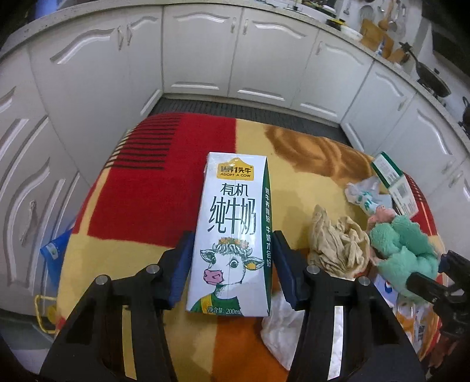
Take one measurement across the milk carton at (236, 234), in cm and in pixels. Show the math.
True size ≈ 4.5 cm
Edges: (196, 231), (270, 237)
Size in the image = √((270 - 196)² + (237 - 231)²) = 74 px
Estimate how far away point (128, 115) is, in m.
0.672
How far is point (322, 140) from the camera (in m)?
0.237
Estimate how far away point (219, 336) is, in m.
0.098
